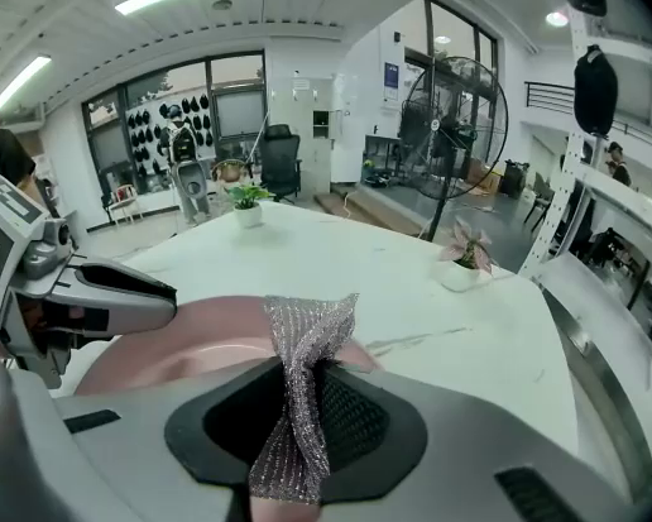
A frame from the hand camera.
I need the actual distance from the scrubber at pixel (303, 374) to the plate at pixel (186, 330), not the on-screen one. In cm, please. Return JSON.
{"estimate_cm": 13.4}
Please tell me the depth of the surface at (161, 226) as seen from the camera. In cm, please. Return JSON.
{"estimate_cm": 207.2}
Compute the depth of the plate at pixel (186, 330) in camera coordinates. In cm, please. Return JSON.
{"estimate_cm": 14.8}
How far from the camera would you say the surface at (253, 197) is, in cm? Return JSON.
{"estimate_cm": 35.1}
